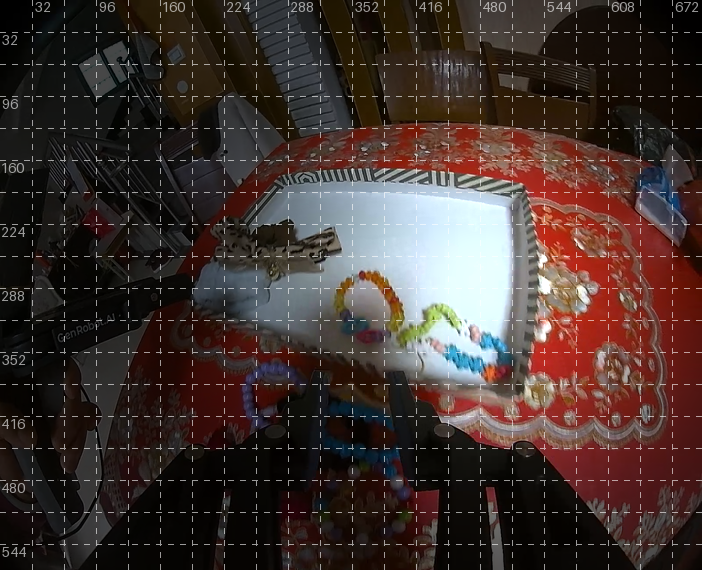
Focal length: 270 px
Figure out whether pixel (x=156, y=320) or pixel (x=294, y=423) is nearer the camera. pixel (x=294, y=423)
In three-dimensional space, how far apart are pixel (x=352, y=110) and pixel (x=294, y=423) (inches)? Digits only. 49.2
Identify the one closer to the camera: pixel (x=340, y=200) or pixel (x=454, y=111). pixel (x=340, y=200)
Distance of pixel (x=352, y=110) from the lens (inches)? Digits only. 37.1
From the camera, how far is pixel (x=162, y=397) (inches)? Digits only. 9.7
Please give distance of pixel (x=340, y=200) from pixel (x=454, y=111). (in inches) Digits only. 27.2
